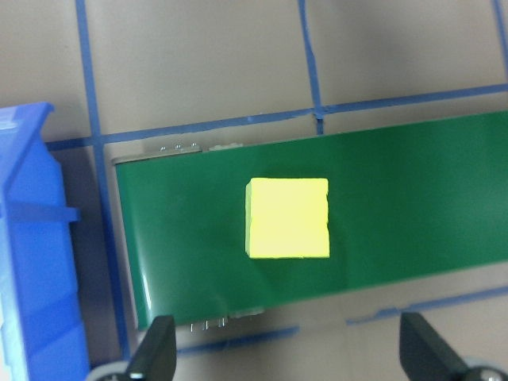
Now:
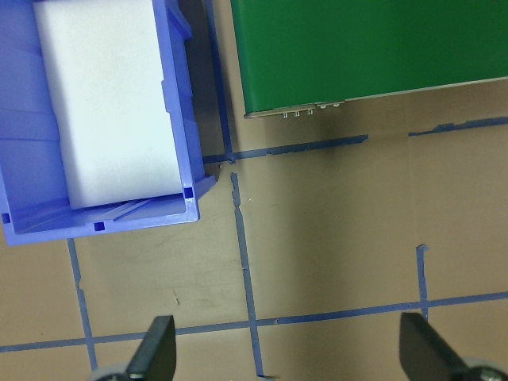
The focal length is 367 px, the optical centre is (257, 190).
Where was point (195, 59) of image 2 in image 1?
[85, 242]
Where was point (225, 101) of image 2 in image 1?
[123, 292]
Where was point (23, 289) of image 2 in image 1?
out of view
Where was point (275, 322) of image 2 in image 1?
out of view
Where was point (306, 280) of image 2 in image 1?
out of view
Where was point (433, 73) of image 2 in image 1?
[367, 272]
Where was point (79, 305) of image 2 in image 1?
out of view
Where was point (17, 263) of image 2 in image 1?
out of view
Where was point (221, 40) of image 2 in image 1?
[117, 218]
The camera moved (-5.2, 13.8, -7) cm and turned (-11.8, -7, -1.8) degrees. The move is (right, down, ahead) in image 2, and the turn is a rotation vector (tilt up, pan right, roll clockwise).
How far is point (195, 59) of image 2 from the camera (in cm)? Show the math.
Match in image 1: (85, 242)
Lens distortion: small
Without the rotation = (85, 242) rotated by (11.8, 7, 1.8) degrees = (138, 161)
Disparity in y = 161 - 59 = 102 px
Pixels from centre = 161 - 190 = -29 px
Depth = (focal length * move down - pixels from centre * move ahead) / disparity = (367 * 13.8 - (-29) * (-7)) / 102 = (5064.6 - 203) / 102 = 4861.6 / 102 = 47.7 cm
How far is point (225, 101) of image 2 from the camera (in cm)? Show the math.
Match in image 1: (123, 292)
Lens distortion: small
Without the rotation = (123, 292) rotated by (11.8, 7, 1.8) degrees = (174, 208)
Disparity in y = 208 - 101 = 107 px
Pixels from centre = 208 - 190 = 18 px
Depth = (focal length * move down - pixels from centre * move ahead) / disparity = (367 * 13.8 - 18 * (-7)) / 107 = (5064.6 - (-126)) / 107 = 5190.6 / 107 = 48.5 cm
